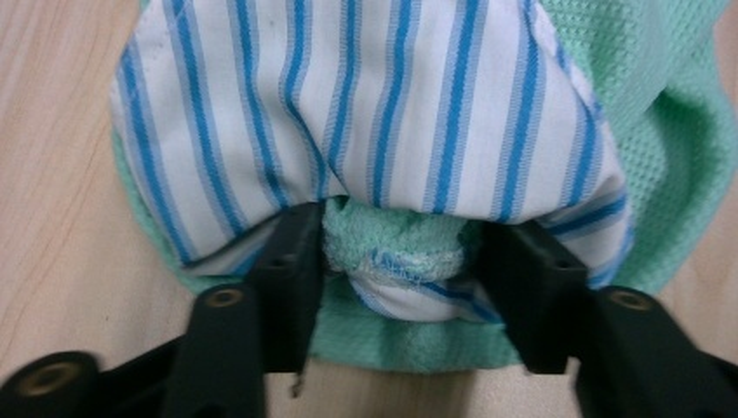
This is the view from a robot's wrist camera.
[request] How far does pixel (242, 30) lie from the point of view of this shot? Reply in plain English.
[reply] I'd say 79 millimeters.
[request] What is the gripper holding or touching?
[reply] It is pinching bunched-up green and striped fabric between its black fingers.
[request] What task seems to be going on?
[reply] The gripper seems to be picking up or arranging cloths on a wooden surface.
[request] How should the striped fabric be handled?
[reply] Pinch a fold and lift gently.
[request] distance from camera to pixel (187, 138)? Reply in plain English.
[reply] About 83 millimeters from the camera.
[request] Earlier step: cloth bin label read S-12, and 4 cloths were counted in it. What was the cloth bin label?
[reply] The cloth bin label was S-12.
[request] Pixel (345, 363) vs the cloths located at (375, 131), which is nearer the lens? Reply in plain English.
[reply] The cloths located at (375, 131), it seems.
